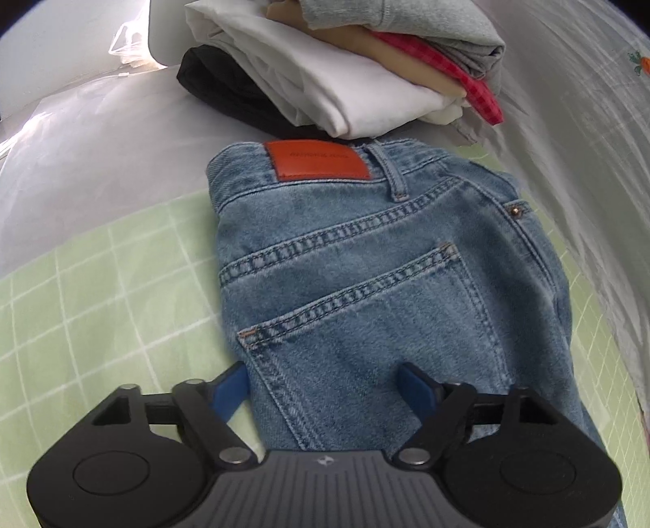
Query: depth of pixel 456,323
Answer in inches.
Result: 6
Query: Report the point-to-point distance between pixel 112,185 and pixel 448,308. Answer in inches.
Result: 10
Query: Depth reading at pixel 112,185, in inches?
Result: 7
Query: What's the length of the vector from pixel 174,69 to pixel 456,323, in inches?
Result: 17
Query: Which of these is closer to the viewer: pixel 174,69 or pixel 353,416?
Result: pixel 353,416
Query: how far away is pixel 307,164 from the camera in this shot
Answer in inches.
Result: 6
